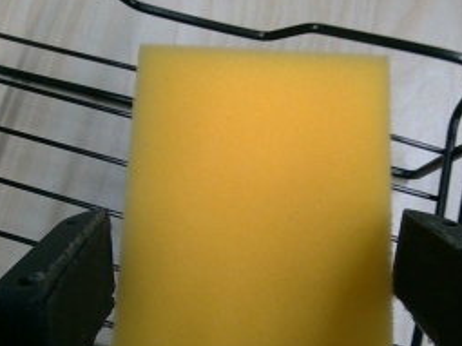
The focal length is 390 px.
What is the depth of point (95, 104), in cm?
16.5
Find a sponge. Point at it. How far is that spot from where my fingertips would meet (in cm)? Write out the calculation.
Where the fingertips would meet: pixel (252, 234), depth ~ 11.4 cm
Sponge: pixel (252, 173), depth ~ 10.2 cm
Ahead = object depth - fingertip depth = 10.2 - 11.4 = -1.2 cm
Right of the fingertips ~ -0.1 cm
Down from the fingertips ~ -1.7 cm
Distance = sqrt(ahead**2 + right**2 + down**2) = sqrt((-1.2)**2 + (-0.1)**2 + (-1.7)**2) = 2.1 cm
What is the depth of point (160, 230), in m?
0.10
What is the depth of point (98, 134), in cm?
17.3
